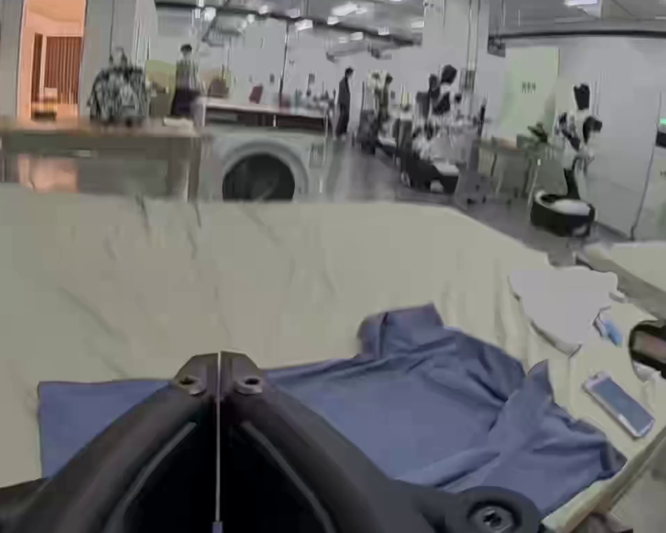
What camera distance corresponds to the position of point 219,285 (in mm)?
701

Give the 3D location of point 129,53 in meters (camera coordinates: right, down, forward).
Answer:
(-3.098, -3.347, 4.966)

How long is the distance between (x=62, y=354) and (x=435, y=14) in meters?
7.721

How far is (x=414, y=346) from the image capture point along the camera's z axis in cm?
62.5

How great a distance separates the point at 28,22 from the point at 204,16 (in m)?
3.597

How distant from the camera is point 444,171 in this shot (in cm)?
462.5

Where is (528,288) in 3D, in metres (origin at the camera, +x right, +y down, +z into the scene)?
(0.466, 0.070, 0.891)

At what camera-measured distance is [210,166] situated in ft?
5.315

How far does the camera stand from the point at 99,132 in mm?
1168

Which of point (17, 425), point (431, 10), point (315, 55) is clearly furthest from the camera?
point (315, 55)

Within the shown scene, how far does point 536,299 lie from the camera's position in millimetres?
837

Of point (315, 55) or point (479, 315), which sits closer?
point (479, 315)

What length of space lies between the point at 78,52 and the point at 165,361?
663.9 cm

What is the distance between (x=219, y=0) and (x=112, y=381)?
28.125ft

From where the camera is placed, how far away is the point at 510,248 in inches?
47.08

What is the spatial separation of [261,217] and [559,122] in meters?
4.216

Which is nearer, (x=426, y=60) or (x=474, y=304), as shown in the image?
(x=474, y=304)

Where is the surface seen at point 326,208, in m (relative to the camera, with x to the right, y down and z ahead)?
(-0.020, -0.189, 1.287)

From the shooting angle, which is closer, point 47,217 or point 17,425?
point 17,425

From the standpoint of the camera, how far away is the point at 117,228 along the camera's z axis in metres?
0.820

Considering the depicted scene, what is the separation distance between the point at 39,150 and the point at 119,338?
1170 mm

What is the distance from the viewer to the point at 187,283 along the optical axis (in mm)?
677

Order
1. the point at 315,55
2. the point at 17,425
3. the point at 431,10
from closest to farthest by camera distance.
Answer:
the point at 17,425, the point at 431,10, the point at 315,55
